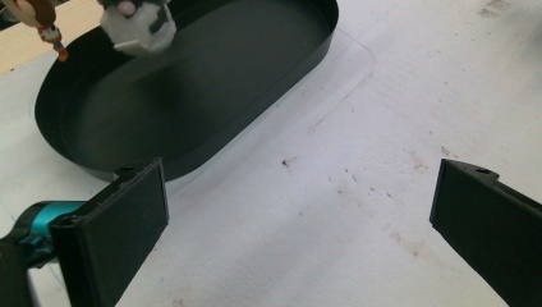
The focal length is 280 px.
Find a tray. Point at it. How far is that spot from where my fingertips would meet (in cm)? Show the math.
Where the fingertips would meet: pixel (294, 171), depth ≈ 11.4 cm
Tray: pixel (192, 96), depth ≈ 25.3 cm
Ahead = object depth - fingertip depth = 25.3 - 11.4 = 13.9 cm
Right of the fingertips ≈ -8.1 cm
Down from the fingertips ≈ -5.9 cm
Total distance = sqrt(ahead^2 + right^2 + down^2) = sqrt(13.9^2 + (-8.1)^2 + (-5.9)^2) = 17.1 cm
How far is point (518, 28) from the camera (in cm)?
33.4
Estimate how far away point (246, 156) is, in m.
0.232
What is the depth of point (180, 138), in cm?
23.3
